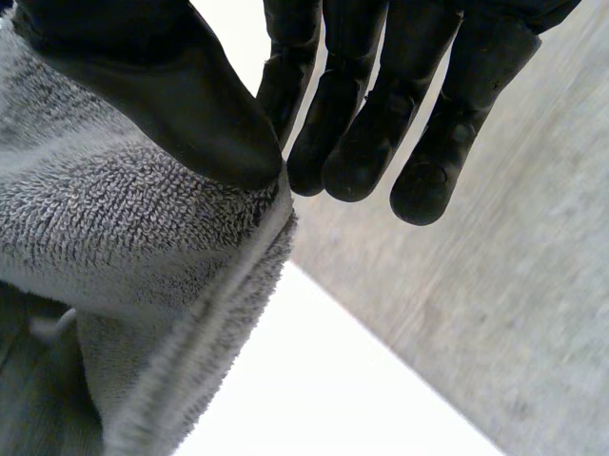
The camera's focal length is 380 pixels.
Is the point at (272, 329) nearer to the camera than the point at (402, 248), or the other way round? Reply in plain English. Closer: the point at (272, 329)
I'd like the distance from the camera to the point at (401, 266). (in inches) Reply in plain English. Maybe 27.0 inches.
what is distance of the point at (559, 322) to the camera
(in inches) Reply in plain English. The depth is 20.8 inches.
How far from the camera would you say the point at (337, 412) is in inches? Reply in plain English. Roughly 18.6 inches from the viewpoint.
